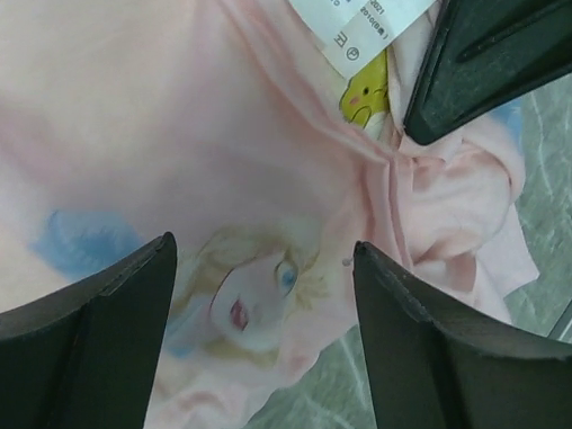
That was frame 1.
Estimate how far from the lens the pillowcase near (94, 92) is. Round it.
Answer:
0.17 metres
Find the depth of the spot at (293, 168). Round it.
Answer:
0.19 metres
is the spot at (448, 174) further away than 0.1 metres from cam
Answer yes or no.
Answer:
yes
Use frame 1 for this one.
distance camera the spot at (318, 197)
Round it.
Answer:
0.20 metres
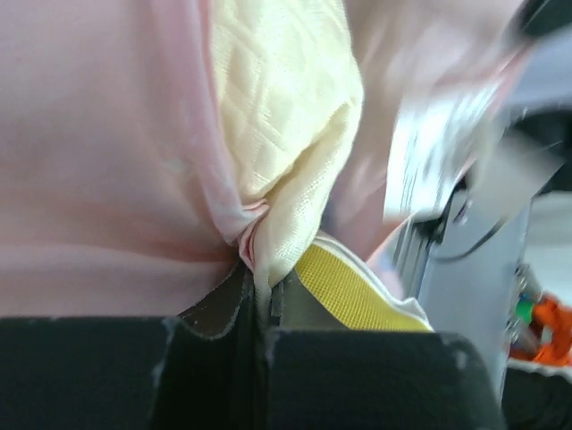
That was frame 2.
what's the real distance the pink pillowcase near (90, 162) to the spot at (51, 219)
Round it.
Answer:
0.03 metres
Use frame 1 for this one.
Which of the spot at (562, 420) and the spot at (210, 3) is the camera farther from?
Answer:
the spot at (210, 3)
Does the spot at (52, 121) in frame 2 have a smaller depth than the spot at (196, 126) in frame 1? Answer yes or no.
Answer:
yes
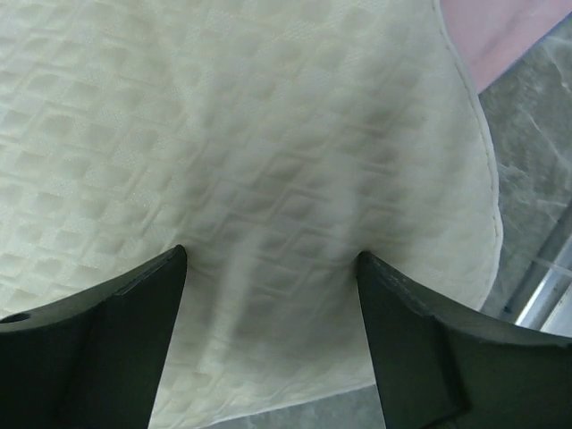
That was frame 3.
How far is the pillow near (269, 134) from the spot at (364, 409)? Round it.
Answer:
0.21 metres
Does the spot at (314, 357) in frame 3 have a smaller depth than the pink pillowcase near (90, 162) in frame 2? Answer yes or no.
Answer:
no
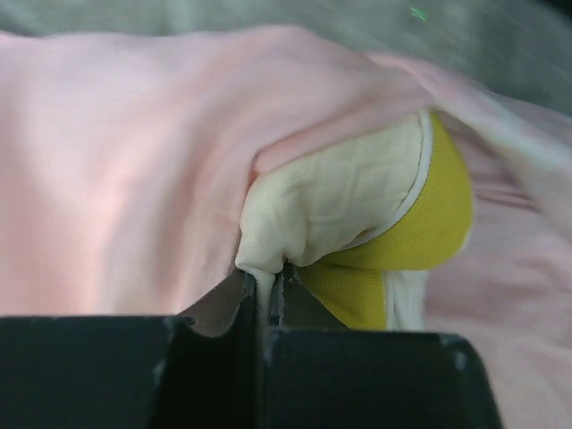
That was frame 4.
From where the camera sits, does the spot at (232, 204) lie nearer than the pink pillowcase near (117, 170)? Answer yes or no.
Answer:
yes
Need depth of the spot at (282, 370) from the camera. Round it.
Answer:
0.03 metres
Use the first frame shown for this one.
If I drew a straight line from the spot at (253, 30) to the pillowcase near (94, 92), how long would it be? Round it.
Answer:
0.07 metres
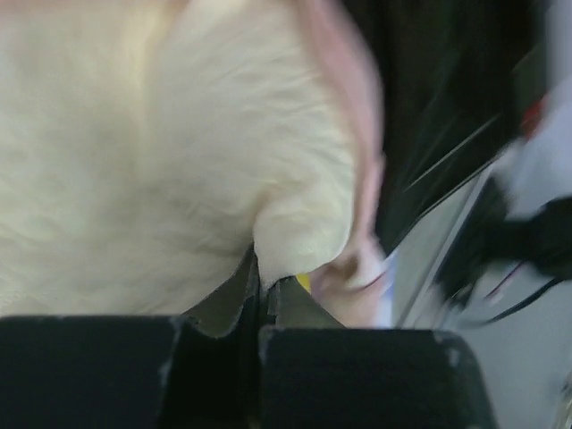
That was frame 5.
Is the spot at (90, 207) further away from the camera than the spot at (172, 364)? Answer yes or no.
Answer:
yes
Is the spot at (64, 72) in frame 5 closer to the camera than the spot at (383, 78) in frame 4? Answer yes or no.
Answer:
no
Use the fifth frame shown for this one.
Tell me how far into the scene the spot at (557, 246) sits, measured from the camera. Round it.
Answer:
0.37 metres
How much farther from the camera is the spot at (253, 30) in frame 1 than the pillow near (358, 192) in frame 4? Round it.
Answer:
0.06 metres
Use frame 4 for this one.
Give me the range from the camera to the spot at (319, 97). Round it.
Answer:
0.12 metres
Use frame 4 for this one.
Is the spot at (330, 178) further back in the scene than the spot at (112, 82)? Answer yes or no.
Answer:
no
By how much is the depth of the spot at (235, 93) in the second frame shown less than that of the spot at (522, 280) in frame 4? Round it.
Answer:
0.08 metres
